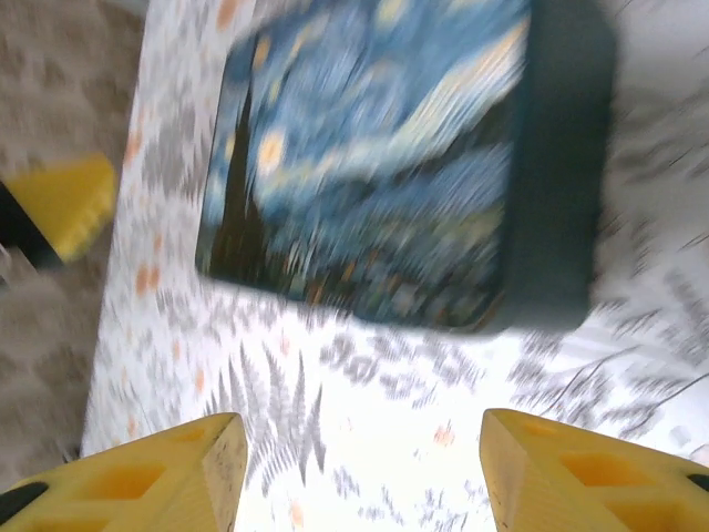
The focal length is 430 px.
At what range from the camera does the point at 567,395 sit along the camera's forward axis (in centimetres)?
15.9

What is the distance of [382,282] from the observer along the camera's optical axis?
0.131 meters

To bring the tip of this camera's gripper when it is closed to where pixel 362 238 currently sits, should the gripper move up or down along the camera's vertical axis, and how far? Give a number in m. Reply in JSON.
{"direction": "up", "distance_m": 0.044}

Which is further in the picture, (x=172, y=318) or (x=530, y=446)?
(x=172, y=318)

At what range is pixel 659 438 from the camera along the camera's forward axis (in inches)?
5.42

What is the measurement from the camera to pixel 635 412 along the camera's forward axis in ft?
0.469

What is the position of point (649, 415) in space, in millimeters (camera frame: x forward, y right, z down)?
(140, 96, 49)

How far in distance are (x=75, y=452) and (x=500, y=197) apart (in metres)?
0.782

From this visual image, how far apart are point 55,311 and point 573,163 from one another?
28.70 inches

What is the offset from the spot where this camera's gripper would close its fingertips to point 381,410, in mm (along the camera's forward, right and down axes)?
(128, 11, 38)

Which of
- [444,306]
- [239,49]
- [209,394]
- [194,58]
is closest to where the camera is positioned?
[444,306]

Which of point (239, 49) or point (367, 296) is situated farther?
point (239, 49)

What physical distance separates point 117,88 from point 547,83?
0.760m

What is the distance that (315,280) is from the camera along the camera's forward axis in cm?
15.4

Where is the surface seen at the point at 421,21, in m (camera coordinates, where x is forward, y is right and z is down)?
(0.132, 0.020, -0.075)

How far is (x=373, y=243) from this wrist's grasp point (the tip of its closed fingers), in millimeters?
60

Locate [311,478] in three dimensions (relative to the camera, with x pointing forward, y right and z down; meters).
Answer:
(0.251, -0.027, 0.124)

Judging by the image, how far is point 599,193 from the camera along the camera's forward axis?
0.155 m

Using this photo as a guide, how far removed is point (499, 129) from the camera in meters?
0.109

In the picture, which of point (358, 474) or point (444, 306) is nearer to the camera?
point (444, 306)

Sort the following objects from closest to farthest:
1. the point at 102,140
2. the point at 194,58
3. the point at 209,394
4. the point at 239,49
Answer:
the point at 239,49 < the point at 209,394 < the point at 194,58 < the point at 102,140

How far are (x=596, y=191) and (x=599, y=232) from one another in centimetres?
1.6

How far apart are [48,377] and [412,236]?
715 millimetres

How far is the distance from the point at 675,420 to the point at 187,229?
0.401 metres

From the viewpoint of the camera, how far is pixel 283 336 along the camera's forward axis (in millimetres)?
289

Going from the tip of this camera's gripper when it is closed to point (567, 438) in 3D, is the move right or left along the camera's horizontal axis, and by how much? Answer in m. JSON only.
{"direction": "right", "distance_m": 0.035}

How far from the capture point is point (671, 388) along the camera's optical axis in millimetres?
137
